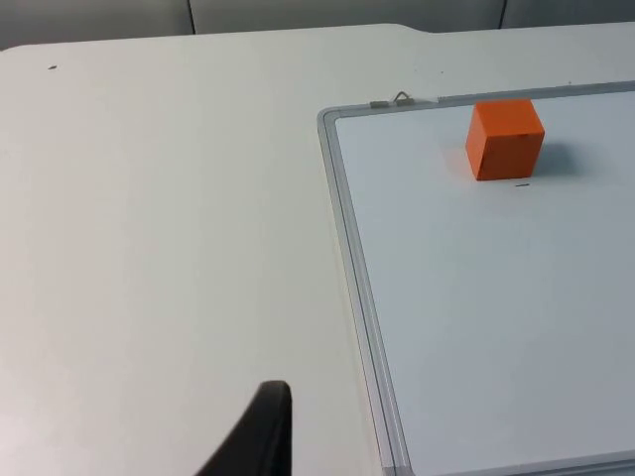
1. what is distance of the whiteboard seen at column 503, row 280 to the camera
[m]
0.474 m.
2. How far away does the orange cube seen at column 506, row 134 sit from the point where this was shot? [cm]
50.7 cm.
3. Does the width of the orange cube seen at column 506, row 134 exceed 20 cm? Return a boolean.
False
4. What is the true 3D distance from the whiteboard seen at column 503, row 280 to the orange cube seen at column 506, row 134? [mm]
124 mm.
